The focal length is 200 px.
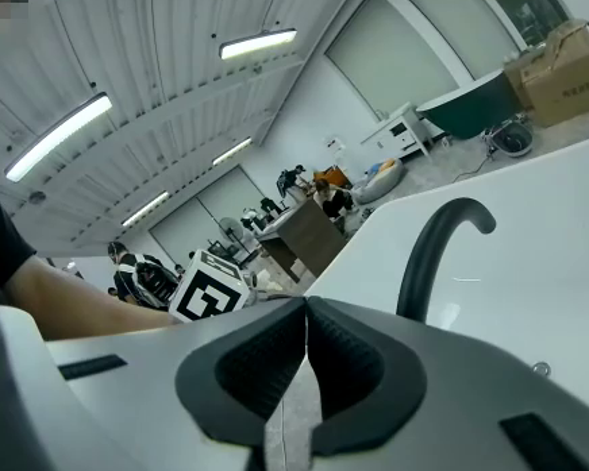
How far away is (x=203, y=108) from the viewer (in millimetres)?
2952

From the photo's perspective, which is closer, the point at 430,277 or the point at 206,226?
the point at 430,277

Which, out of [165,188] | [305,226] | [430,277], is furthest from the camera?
[165,188]

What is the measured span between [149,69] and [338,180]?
4.202 meters

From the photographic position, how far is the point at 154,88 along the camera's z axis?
71.66 inches

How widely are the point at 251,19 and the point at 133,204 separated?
4224 mm

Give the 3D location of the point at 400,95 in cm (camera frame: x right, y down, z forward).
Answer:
(179.6, -234.0, 268.6)

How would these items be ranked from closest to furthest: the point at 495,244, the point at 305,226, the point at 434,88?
the point at 495,244 → the point at 305,226 → the point at 434,88

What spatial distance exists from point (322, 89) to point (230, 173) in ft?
10.154

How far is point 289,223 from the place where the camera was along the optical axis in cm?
172.5

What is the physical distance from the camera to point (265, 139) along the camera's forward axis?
5697 millimetres

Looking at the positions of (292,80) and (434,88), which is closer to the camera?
(434,88)

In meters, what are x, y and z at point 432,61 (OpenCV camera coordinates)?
(2.031, -2.494, 1.938)

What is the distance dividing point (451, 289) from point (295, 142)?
5.236 metres

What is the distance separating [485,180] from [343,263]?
673mm

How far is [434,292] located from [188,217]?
17.014 feet

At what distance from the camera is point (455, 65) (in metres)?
1.731

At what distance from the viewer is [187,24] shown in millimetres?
1287

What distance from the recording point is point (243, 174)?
5239 millimetres

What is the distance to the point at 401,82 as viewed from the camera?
8.258 ft

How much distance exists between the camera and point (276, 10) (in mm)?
1703

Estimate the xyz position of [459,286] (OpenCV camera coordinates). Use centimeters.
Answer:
(77.3, 27.4, 80.7)

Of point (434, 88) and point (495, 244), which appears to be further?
point (434, 88)
